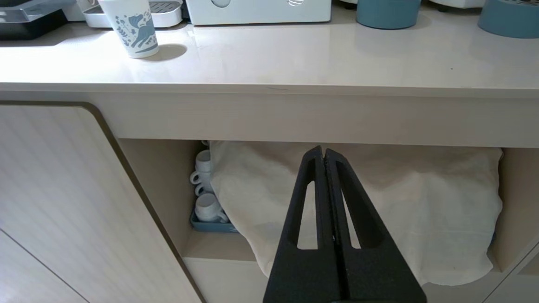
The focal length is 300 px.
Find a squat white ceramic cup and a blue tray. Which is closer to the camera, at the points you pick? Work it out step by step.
Squat white ceramic cup: at (141, 34), depth ≈ 49.1 cm
Blue tray: at (224, 228), depth ≈ 83.6 cm
Compare the depths: 49.1 < 83.6
Closer: squat white ceramic cup
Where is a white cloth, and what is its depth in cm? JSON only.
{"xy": [430, 184], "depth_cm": 69.6}
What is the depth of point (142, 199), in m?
0.628
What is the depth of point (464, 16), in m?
0.638
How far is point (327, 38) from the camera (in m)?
0.561
